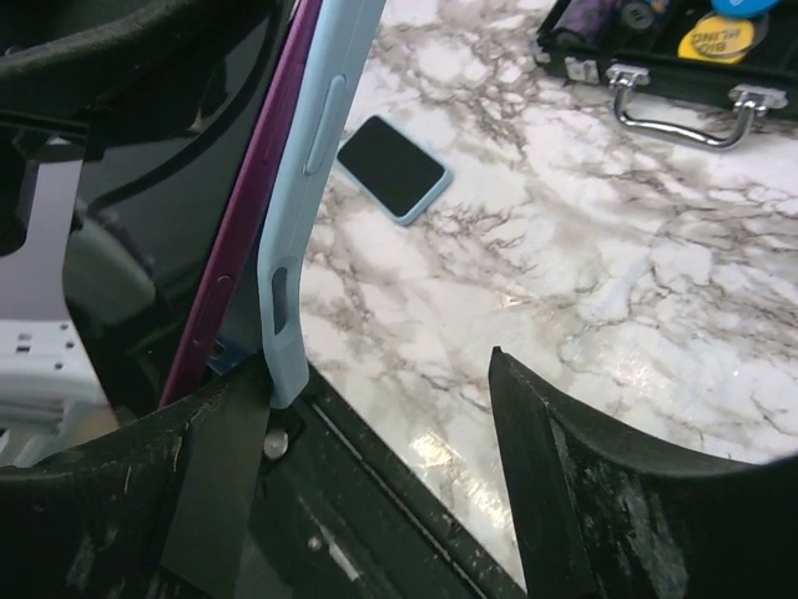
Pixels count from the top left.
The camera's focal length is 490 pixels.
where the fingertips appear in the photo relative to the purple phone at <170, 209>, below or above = below
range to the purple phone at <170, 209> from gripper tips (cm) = 7.5
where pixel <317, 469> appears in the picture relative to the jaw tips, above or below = below
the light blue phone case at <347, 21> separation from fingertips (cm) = 9.7
